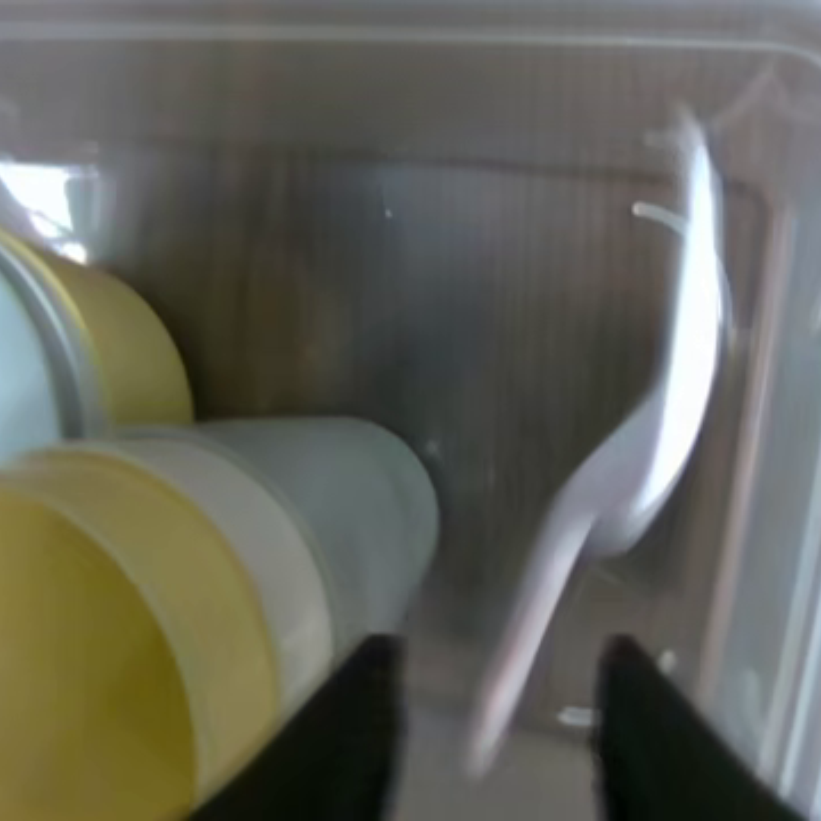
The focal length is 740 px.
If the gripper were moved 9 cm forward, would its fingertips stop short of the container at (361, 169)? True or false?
true

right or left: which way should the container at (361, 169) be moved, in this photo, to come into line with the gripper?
right

